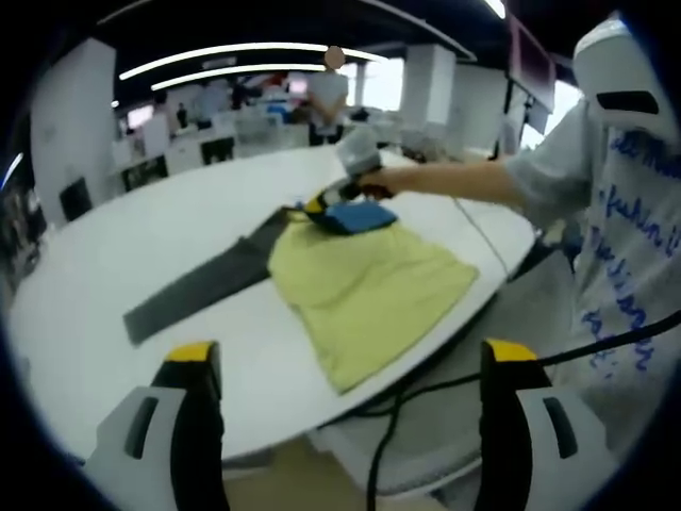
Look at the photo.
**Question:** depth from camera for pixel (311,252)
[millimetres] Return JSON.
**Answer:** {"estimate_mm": 450}

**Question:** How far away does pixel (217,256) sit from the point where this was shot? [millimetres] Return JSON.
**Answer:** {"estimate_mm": 420}

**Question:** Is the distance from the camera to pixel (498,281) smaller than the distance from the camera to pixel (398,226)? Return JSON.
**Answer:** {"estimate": true}

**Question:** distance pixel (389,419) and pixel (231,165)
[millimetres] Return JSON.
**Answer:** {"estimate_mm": 1119}

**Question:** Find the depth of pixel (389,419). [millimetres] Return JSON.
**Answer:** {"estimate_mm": 216}

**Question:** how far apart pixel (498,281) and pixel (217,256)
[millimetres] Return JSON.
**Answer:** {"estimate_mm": 609}

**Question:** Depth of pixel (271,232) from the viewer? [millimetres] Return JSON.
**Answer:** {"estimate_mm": 492}

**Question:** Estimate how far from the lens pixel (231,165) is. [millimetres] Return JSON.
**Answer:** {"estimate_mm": 927}

